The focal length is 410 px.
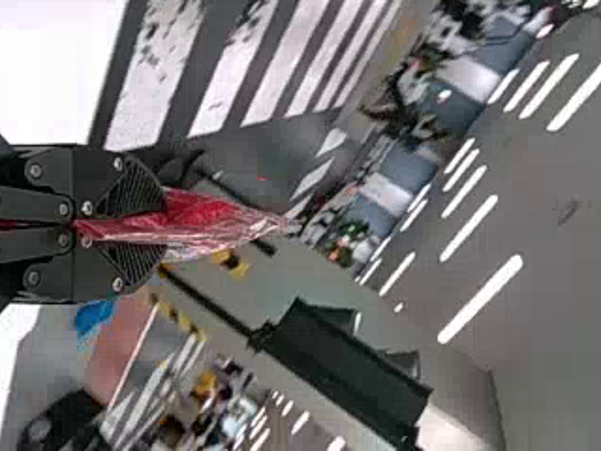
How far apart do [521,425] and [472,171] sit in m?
7.36

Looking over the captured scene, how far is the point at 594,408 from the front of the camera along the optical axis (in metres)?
2.05

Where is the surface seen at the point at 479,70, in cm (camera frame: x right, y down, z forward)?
(609.2, -527.6, 1381.9)

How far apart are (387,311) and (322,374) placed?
55.40 inches

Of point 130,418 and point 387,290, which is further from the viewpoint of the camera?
point 387,290

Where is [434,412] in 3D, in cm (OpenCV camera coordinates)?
(80.4, 112.1, 244.1)

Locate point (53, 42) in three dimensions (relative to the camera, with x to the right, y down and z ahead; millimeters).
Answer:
(-317, -236, 514)

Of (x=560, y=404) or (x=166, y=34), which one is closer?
(x=166, y=34)

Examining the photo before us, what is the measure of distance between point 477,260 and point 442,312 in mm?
784

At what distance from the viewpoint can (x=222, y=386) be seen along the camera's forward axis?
10733mm

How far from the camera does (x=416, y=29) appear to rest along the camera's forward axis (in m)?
6.89

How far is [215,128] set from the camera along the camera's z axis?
2903 mm

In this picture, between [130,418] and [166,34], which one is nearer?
[166,34]

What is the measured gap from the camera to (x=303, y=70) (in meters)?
3.71

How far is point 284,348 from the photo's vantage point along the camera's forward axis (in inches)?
70.73

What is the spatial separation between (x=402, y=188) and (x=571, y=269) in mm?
12795

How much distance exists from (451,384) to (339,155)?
23.183ft

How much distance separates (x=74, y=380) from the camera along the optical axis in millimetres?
3490

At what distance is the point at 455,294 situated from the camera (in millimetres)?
4990

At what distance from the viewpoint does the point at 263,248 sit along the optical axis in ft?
8.22

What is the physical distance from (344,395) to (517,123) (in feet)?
25.64

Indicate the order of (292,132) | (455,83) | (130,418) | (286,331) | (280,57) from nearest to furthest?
(286,331) → (280,57) → (292,132) → (130,418) → (455,83)

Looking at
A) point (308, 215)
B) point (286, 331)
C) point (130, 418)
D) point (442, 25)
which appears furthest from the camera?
point (308, 215)
